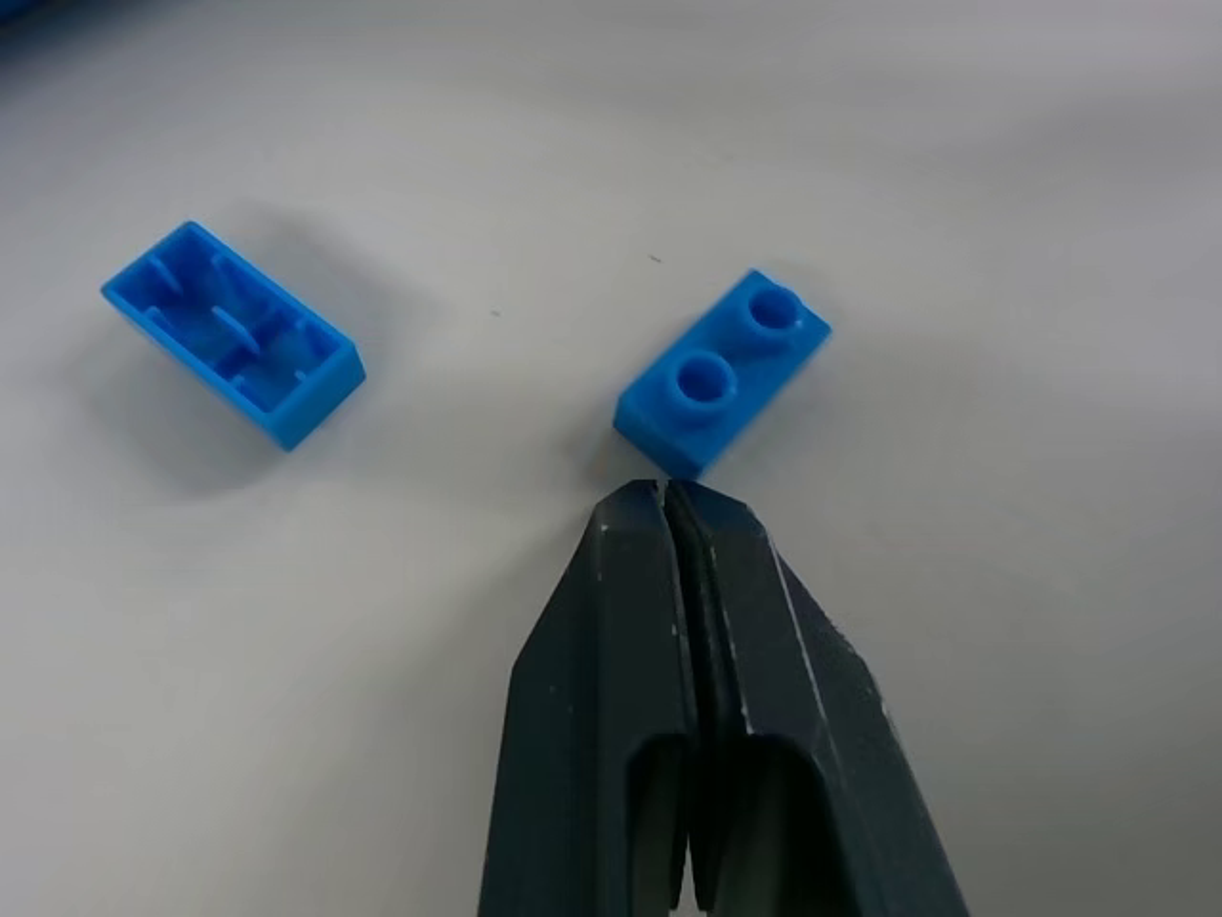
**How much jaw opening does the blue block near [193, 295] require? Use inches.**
Around 0.6 in

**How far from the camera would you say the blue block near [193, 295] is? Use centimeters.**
Around 11.0 cm

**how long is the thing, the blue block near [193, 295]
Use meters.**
Around 0.033 m

